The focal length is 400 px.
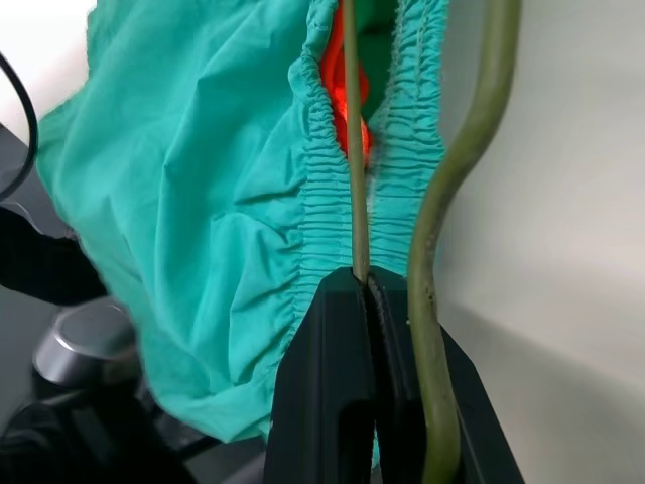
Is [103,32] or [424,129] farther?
[103,32]

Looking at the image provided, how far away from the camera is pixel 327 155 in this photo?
113 mm

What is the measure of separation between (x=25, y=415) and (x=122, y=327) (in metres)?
0.099

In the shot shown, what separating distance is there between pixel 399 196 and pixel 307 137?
0.032 meters

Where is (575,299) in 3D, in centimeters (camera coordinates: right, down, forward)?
(9.3, 2.1, 14.2)

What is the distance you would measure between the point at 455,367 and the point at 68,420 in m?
0.342

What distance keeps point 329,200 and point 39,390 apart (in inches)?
14.44

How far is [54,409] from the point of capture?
308 mm

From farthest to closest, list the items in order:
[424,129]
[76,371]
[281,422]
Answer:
1. [76,371]
2. [424,129]
3. [281,422]

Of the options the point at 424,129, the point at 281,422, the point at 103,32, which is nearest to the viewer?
the point at 281,422

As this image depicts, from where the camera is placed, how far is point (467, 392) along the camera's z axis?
61 mm

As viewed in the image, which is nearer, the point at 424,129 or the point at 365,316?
the point at 365,316

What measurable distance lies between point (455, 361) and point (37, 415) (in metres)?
0.361

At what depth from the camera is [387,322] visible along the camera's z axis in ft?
0.220

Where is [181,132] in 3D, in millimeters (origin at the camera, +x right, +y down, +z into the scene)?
(-49, -40, 144)

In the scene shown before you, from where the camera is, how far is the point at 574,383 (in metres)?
0.141

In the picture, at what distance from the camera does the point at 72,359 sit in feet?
1.131

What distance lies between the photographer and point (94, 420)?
1.003 feet

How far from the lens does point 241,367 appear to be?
12.7cm

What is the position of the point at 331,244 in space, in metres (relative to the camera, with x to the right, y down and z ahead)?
(0.004, 0.001, 0.114)

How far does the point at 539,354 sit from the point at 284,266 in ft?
0.334

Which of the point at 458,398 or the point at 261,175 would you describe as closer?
the point at 458,398

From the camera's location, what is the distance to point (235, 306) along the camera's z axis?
5.06 inches
